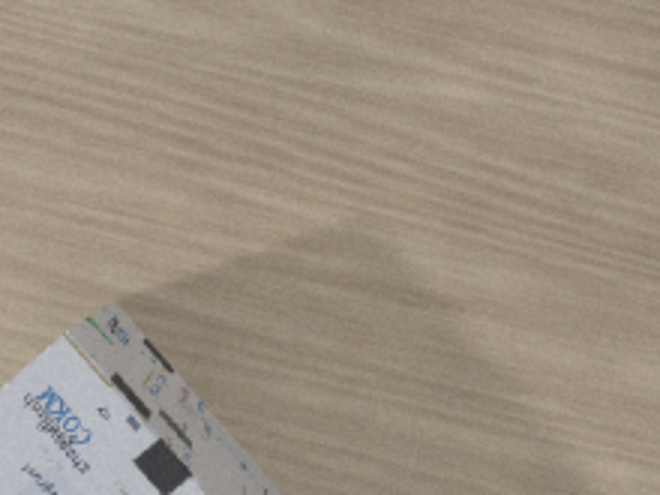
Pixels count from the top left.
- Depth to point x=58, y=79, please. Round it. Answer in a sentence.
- The distance from the camera to point x=58, y=79 is 27 cm.
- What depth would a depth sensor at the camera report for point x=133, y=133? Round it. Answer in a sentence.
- From the lens, point x=133, y=133 is about 27 cm away.
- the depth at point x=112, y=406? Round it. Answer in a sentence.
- Point x=112, y=406 has a depth from the camera of 20 cm.
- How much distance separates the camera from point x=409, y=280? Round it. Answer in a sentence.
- The distance between the lens and point x=409, y=280 is 28 cm.
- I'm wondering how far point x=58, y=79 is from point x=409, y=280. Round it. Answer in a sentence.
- distance from point x=409, y=280 to point x=58, y=79 is roughly 11 cm
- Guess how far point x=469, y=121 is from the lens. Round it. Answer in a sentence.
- Measured from the camera, point x=469, y=121 is 28 cm away.
